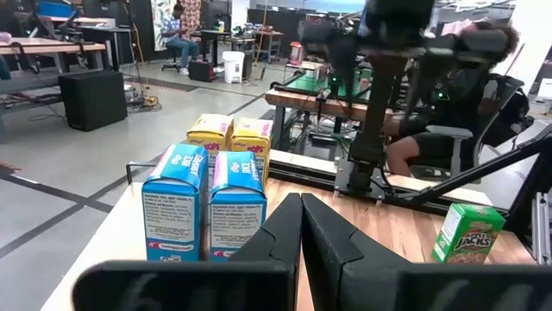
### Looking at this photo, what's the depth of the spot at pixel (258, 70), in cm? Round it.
It's 614 centimeters away.

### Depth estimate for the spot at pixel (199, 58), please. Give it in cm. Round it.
Looks like 581 centimeters.

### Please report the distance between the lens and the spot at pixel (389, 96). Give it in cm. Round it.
57 centimeters or so.

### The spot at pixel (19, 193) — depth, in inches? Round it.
Close to 78 inches.

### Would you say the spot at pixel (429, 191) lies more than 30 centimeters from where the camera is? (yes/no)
yes

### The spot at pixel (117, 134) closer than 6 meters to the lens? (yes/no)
yes

